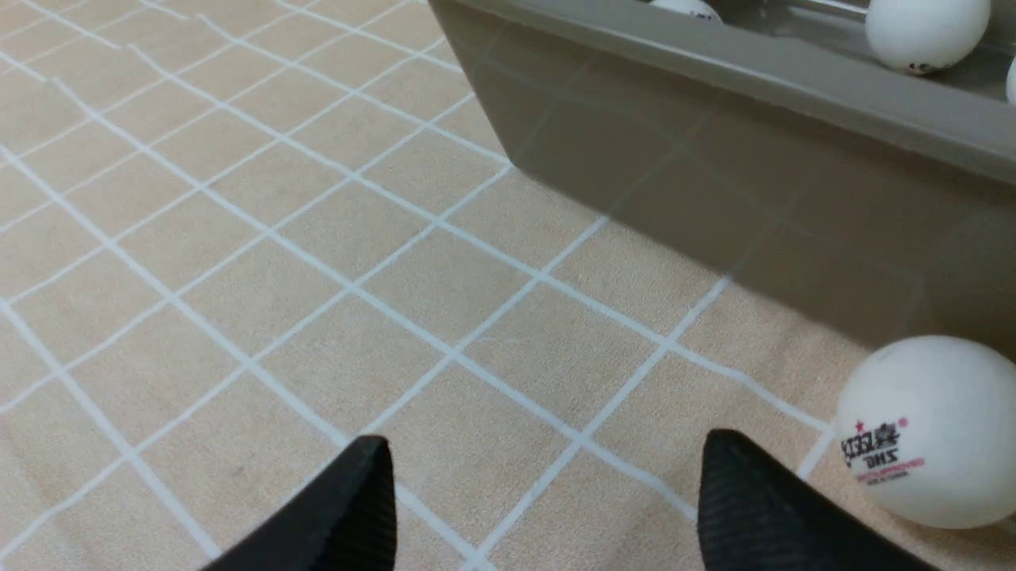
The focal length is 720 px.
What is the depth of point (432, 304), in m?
0.226
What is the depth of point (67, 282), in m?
0.253
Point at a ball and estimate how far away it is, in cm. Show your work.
Location: (925, 411)
Edge pixels: (925, 336), (925, 524)
Span in the image = 524 - 336 = 188 px
Actual span ≈ 3.8 cm
Distance from the camera = focal length · actual span / span in the image = 720 · 3.8 / 188 = 14.6 cm
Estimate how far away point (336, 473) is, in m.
0.102
